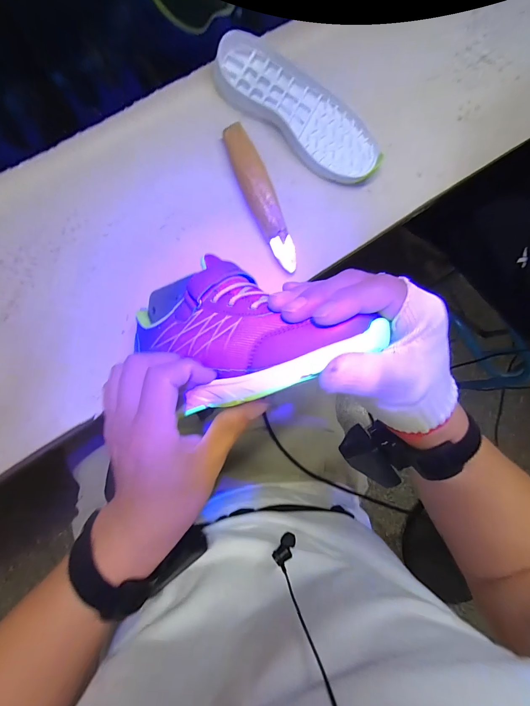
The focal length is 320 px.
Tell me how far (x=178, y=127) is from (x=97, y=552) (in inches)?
16.09

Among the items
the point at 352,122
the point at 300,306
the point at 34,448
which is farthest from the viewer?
the point at 352,122

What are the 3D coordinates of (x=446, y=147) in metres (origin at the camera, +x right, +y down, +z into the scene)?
(0.229, -0.259, 0.403)

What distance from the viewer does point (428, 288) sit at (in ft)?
3.99

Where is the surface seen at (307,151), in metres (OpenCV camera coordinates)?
(0.049, -0.230, 0.365)

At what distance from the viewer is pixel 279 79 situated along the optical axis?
35.8cm

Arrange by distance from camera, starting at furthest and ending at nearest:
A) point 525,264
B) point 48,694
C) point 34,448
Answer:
point 525,264, point 34,448, point 48,694

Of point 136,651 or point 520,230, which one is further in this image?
point 520,230

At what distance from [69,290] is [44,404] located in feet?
0.40

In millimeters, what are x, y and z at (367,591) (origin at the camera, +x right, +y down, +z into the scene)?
(75, 176, 236)

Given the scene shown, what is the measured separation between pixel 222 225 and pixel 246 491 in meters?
0.32

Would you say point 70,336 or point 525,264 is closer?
point 70,336

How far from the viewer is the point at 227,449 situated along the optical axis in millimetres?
240

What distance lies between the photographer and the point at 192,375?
22.7 centimetres

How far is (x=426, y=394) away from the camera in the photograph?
0.684 feet

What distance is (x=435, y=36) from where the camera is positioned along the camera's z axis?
0.41 metres

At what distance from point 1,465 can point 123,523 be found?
19.3 centimetres

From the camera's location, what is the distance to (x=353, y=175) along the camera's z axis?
370mm

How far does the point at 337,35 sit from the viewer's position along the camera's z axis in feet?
1.32

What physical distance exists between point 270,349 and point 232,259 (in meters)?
0.19

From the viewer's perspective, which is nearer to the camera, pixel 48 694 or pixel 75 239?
pixel 48 694

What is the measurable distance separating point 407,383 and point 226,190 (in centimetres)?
28.9

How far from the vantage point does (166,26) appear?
363mm
